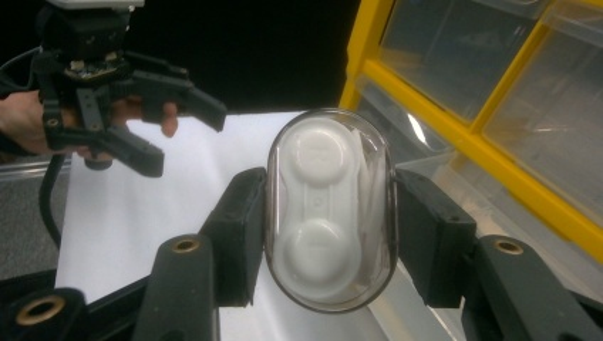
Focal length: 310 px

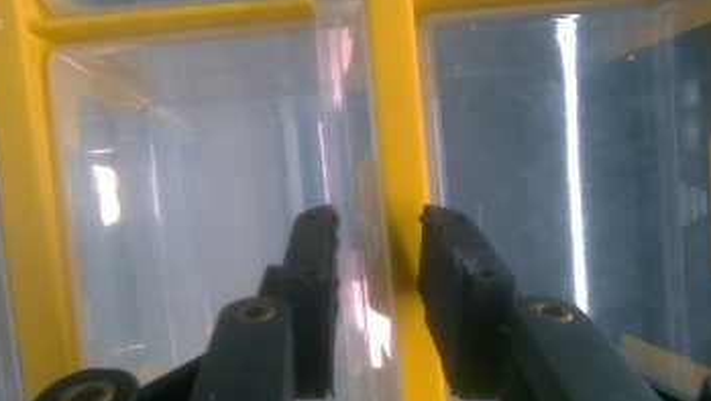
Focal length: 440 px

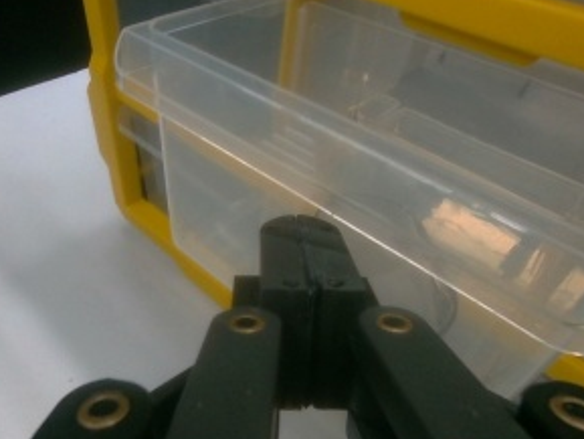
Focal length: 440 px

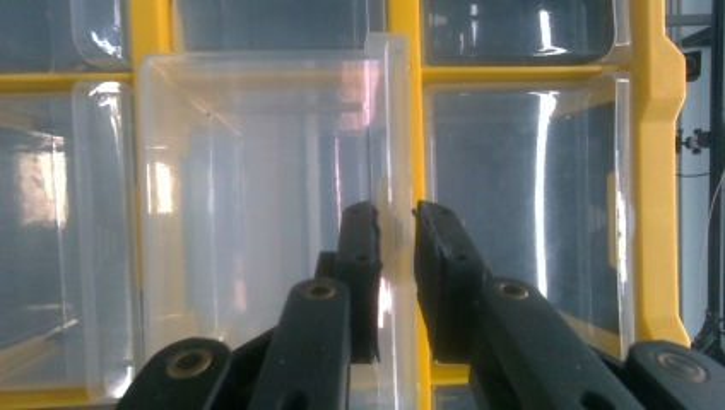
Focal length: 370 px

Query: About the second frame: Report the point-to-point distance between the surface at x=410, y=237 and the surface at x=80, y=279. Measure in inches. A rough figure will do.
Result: 3 inches
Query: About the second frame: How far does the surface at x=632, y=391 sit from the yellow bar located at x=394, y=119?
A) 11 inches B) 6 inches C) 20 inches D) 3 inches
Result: D
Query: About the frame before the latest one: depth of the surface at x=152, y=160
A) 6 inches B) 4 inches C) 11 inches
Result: C
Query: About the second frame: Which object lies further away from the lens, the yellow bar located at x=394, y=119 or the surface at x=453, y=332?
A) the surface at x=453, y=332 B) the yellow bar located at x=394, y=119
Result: B
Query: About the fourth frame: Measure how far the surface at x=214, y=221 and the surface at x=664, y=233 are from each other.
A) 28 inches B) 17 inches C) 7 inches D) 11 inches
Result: C
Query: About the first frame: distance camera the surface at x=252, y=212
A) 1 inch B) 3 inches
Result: B
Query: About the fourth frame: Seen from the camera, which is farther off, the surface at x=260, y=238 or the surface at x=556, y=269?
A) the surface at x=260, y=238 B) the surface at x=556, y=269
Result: B
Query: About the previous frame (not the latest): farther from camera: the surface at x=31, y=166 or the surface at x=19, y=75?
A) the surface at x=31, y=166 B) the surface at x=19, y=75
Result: B
